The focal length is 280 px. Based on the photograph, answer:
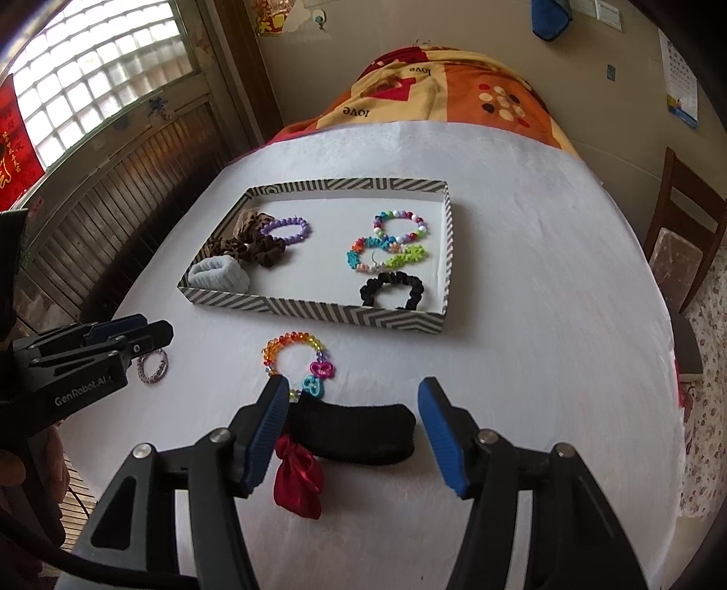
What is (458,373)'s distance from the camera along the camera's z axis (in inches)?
9.29

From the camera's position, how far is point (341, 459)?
0.625 feet

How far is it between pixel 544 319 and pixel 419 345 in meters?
0.14

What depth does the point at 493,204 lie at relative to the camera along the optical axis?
1.158 ft

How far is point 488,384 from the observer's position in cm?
22.4

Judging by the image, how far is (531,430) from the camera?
19.1 centimetres

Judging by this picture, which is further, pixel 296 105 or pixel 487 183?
pixel 296 105

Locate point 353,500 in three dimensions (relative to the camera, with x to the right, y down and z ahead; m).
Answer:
(0.002, 0.155, 0.188)

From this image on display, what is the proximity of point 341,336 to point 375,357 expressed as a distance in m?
0.04

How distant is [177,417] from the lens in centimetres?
25.2

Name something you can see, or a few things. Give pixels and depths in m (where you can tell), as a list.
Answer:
- red scrunchie [298, 477]: 0.170 m
- rainbow bead bracelet [298, 359]
- striped tray [318, 311]: 0.273 m
- wooden chair [682, 245]
- black band [359, 434]
- orange patterned blanket [432, 82]: 0.450 m

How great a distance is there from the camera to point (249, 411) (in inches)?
3.55

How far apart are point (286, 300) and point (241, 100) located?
77.4cm

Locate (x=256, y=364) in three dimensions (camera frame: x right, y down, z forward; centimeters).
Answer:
(-10.0, 5.7, 27.6)

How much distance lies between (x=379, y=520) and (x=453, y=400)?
0.397ft

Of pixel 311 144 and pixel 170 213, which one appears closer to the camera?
pixel 311 144

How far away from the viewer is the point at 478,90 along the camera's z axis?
418 mm

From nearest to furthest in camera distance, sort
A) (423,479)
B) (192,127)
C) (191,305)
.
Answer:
(423,479), (191,305), (192,127)
